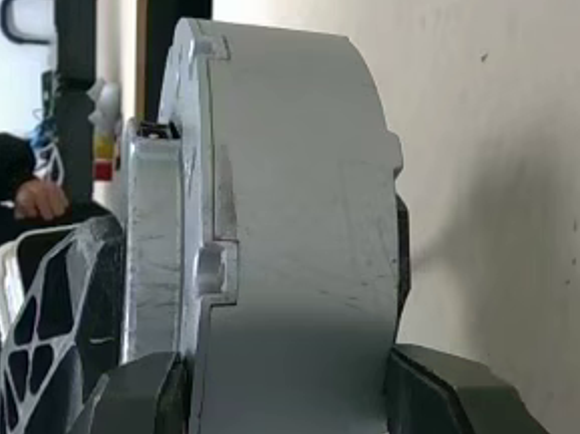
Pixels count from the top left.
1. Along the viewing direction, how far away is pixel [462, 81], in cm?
approx. 23.1 centimeters
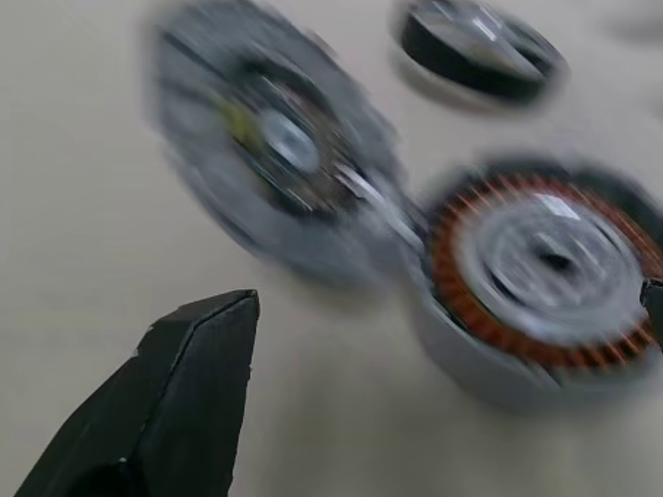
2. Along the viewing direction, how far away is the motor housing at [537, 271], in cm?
approx. 17.0 centimeters
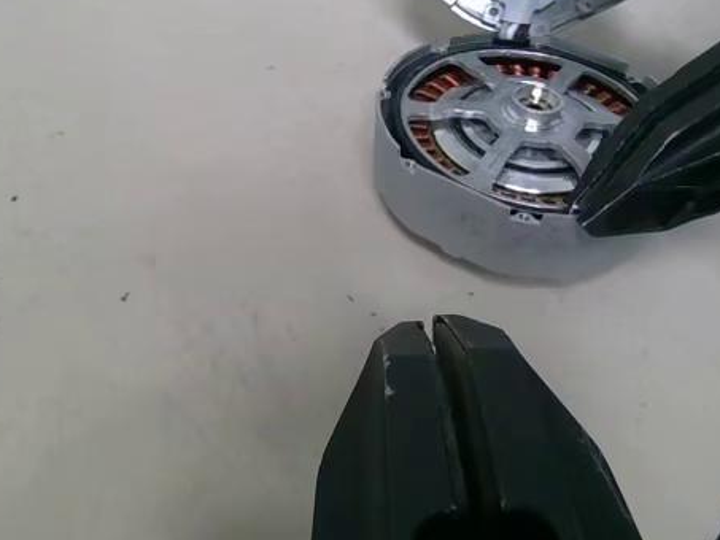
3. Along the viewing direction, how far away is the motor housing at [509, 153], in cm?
approx. 17.0 centimeters
